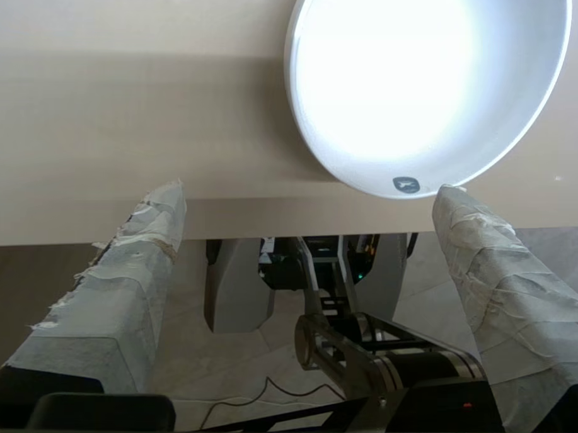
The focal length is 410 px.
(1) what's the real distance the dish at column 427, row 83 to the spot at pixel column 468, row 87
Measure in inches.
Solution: approx. 0.7 inches
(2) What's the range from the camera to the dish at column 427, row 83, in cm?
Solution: approx. 19.8 centimetres
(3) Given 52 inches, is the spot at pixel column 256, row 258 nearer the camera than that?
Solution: yes
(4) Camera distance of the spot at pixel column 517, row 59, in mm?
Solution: approx. 179 millimetres
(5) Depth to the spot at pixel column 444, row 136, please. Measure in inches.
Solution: approx. 7.7 inches
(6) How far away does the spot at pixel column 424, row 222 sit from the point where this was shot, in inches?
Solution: approx. 10.5 inches
